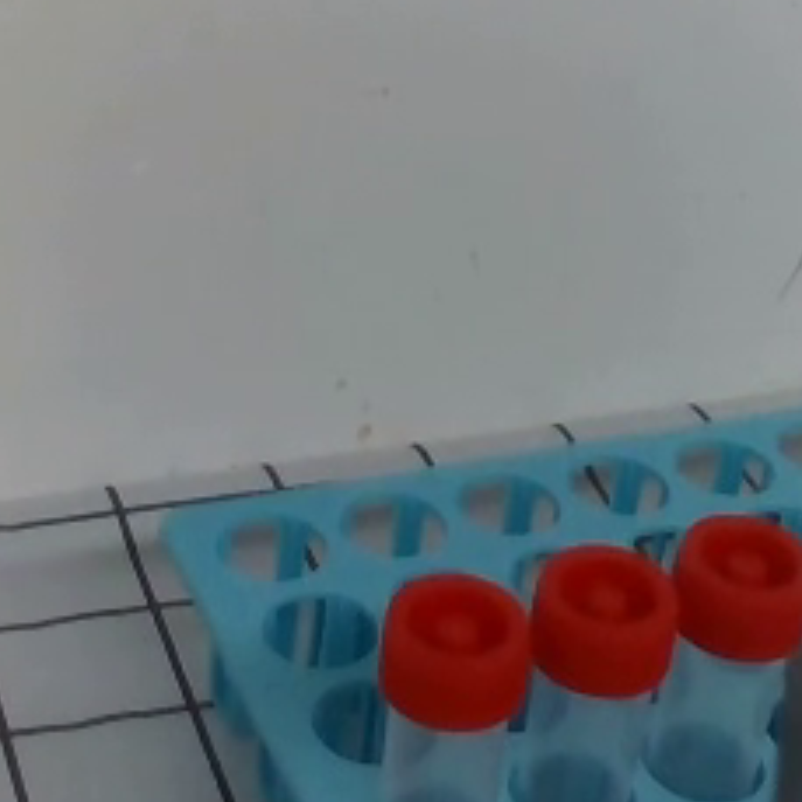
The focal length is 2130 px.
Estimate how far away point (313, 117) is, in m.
0.60
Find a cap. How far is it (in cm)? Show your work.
Position in the image: (453, 639)
Endpoints: (457, 576), (457, 730)
Apparent span = 730 - 576 = 154 px
Real span ≈ 3.2 cm
Depth = focal length * real span / apparent span = 2130 * 3.2 / 154 = 44.3 cm
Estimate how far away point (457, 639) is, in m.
0.44
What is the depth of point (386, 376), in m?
0.67
